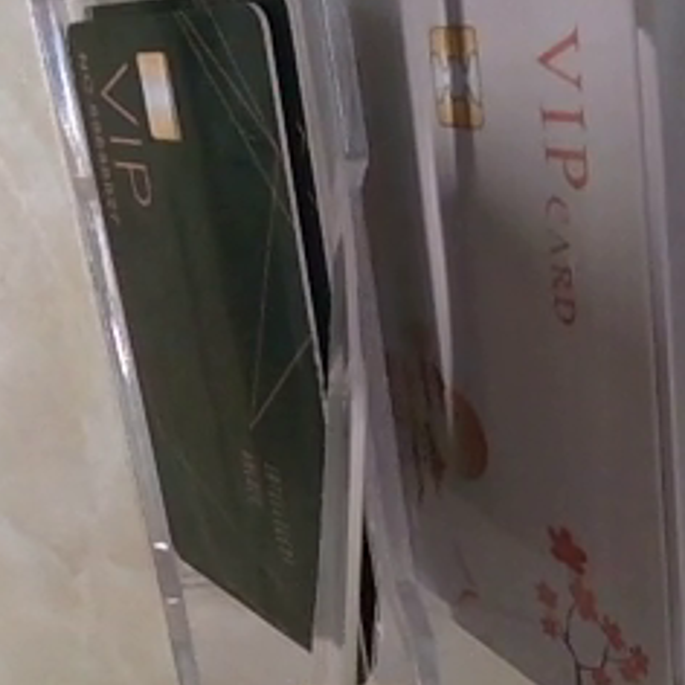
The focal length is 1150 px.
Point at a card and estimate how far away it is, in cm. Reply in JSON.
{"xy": [190, 103], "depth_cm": 14.2}
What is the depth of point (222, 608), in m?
0.200
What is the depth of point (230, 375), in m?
0.154
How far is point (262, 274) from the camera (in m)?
0.140
